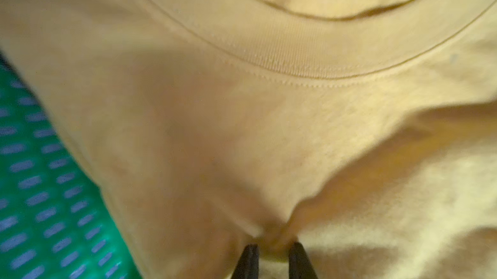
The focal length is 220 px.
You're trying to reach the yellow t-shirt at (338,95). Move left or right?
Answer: right
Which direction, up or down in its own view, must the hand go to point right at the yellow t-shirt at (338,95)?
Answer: up
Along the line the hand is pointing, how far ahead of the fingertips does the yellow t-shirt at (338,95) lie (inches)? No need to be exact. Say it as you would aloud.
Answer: one inch
